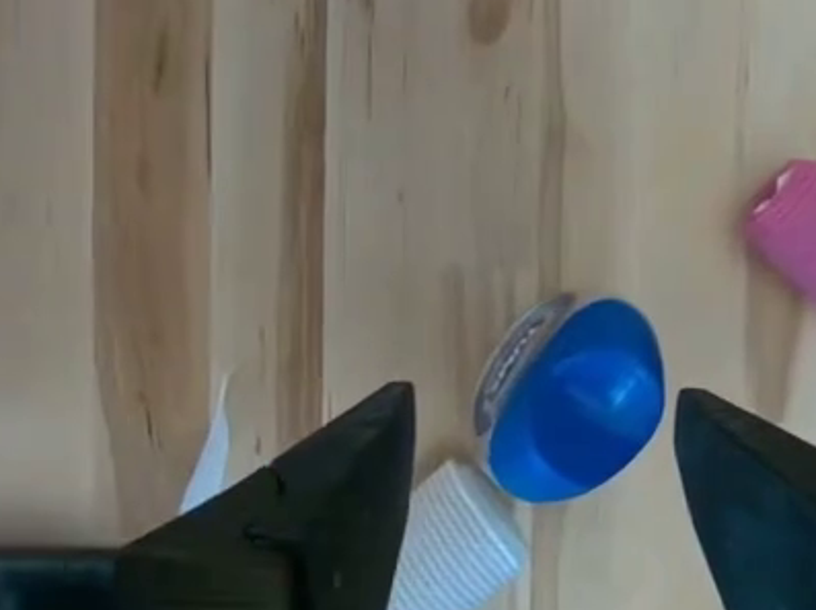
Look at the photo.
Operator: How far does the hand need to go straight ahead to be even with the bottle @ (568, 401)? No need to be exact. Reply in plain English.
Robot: 8 cm more.
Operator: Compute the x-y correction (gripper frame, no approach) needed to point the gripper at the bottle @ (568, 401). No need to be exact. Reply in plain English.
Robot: Go 1 cm right and 4 cm down.
